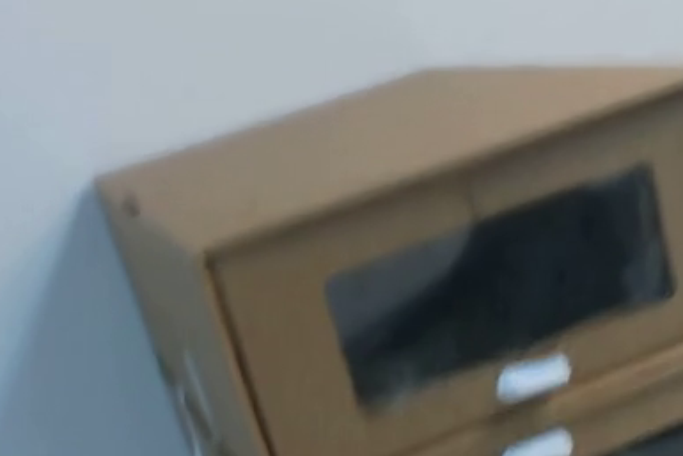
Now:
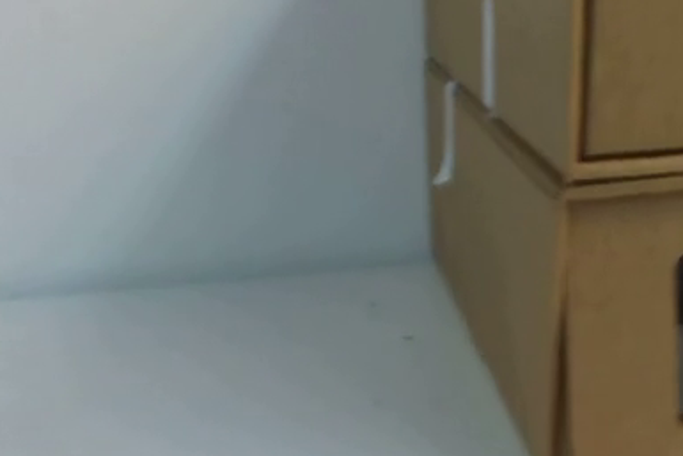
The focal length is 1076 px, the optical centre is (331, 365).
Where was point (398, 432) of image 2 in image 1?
out of view
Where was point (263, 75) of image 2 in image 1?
[14, 407]
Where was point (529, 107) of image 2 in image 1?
[239, 448]
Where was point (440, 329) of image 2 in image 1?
out of view
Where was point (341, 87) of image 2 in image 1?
[88, 397]
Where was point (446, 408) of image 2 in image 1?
out of view
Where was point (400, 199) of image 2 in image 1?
out of view
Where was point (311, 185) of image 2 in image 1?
out of view
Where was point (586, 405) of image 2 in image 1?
out of view
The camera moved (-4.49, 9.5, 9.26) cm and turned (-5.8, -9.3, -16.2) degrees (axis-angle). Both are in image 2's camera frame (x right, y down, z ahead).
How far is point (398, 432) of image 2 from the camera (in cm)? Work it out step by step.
Match in image 1: out of view, so can't triangulate
Depth ~ 54.5 cm
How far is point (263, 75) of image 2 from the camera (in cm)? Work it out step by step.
Match in image 1: (14, 407)
Lens distortion: small
Corrected for the turn = (14, 407) rotated by (5.8, 9.3, 16.2) degrees = (209, 236)
Shift in y = 236 - 75 = 161 px
Pixels from centre = 236 - 365 = -129 px
Depth = (focal length * move down - pixels from centre * move ahead) / shift = (1076 * 9.5 - (-129) * 9.26) / 161 = (10222 - (-1194.54)) / 161 = 11416.54 / 161 = 70.9 cm
